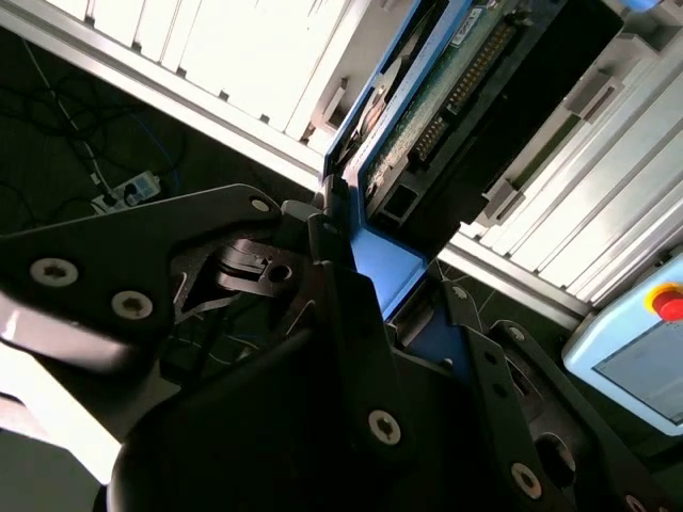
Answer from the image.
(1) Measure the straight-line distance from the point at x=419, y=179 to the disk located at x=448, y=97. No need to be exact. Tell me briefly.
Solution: They're about 23 mm apart.
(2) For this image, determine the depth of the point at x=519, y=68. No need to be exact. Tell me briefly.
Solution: 103 mm from the camera.
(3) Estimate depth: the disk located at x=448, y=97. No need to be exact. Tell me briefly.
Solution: Its depth is about 115 mm.
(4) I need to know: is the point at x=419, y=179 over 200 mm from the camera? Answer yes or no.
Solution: no
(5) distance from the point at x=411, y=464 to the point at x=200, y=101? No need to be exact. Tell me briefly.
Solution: approx 377 mm
